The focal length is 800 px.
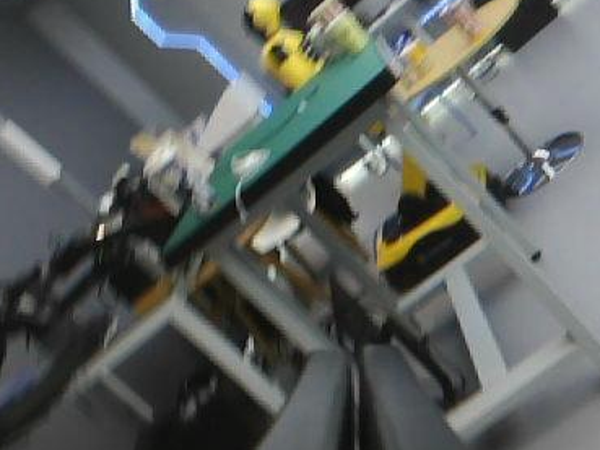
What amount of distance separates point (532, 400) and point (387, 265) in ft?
4.293

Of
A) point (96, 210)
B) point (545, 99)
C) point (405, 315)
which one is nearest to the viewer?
point (96, 210)

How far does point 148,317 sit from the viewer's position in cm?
200.6

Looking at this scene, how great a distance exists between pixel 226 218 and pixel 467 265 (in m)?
1.401

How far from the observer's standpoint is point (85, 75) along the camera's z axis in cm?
520.4

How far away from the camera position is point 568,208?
304.2 centimetres

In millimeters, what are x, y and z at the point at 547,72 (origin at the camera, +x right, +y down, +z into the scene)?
(1414, -877, 4514)

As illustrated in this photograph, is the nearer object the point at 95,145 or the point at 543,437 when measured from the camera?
the point at 543,437

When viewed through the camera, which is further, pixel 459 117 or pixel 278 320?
pixel 459 117

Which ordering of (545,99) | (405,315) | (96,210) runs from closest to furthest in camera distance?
(96,210) < (405,315) < (545,99)

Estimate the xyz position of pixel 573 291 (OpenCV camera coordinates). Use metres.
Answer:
(0.874, 0.214, 2.545)

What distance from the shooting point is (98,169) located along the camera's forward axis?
449.8cm

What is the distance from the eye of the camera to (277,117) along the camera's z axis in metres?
2.475

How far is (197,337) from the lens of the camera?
1.988m

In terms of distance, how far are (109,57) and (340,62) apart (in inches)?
128.47

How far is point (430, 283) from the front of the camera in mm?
3056

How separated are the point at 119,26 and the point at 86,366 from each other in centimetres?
383.0

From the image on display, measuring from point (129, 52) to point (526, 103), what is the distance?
2.687 meters

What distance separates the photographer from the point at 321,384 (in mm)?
104

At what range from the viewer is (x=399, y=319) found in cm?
274.1

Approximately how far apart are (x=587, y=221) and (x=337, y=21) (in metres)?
1.176

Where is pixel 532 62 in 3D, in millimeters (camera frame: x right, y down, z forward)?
(1438, -1008, 4881)

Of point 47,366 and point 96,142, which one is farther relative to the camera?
point 96,142
